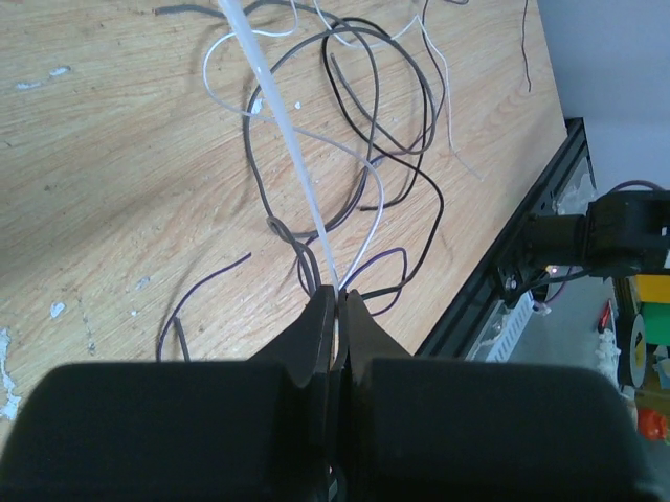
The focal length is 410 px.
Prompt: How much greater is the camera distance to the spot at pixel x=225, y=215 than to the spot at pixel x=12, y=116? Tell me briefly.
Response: About 7 cm.

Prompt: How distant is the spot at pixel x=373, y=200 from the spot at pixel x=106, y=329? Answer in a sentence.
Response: I get 21 cm.

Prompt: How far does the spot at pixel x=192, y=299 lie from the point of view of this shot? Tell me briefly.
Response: Approximately 23 cm.

